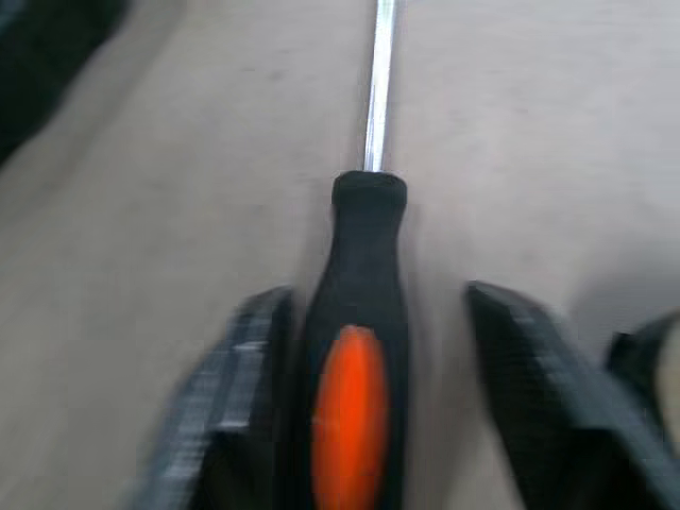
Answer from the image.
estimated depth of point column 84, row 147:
5 in
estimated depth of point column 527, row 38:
5 in
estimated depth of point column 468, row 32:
5 in
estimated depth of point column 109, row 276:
4 in
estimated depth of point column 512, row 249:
4 in
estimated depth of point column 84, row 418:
4 in
